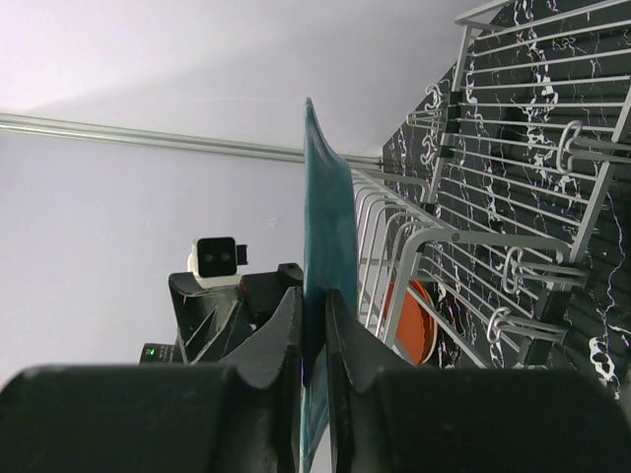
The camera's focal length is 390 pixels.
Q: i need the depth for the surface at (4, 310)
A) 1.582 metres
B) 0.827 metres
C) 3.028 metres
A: B) 0.827 metres
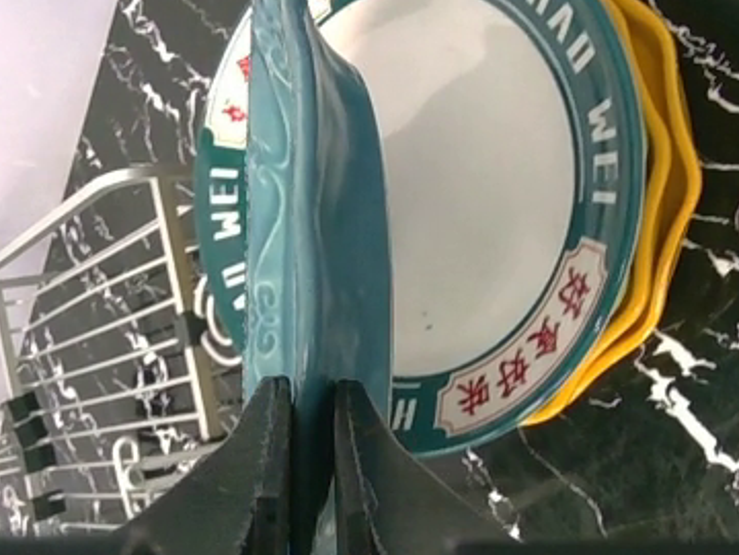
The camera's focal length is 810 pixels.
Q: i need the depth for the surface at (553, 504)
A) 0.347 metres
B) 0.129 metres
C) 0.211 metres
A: A) 0.347 metres
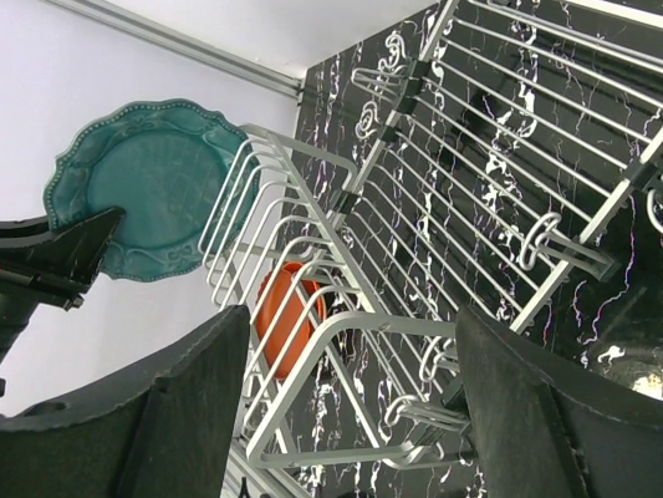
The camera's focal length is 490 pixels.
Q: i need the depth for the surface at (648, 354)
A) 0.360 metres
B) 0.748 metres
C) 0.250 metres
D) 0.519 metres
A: A) 0.360 metres
